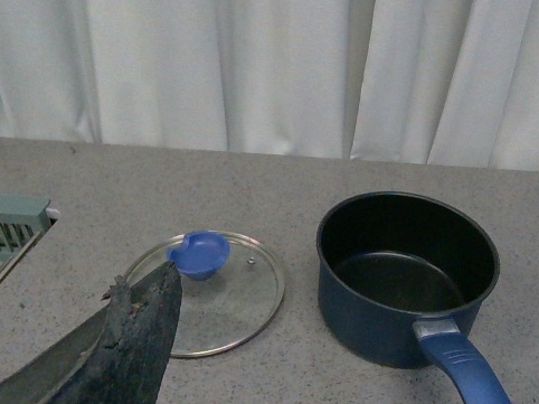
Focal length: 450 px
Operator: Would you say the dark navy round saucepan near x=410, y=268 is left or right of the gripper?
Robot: right
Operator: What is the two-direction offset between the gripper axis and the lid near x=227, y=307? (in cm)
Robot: left: 10.5 cm, then down: 25.2 cm
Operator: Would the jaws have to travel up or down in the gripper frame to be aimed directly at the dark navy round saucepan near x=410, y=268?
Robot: down
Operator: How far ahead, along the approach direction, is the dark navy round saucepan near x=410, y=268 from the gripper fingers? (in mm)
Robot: 319 mm
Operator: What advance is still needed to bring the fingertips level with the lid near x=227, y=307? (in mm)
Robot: 257 mm
